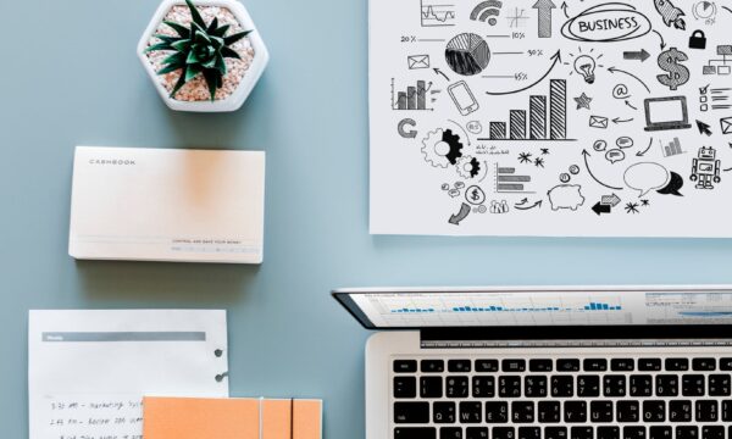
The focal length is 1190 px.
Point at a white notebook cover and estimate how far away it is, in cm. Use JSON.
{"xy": [168, 205], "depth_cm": 91.1}
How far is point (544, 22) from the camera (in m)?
0.911
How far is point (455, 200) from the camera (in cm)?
91.2
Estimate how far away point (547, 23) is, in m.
0.911
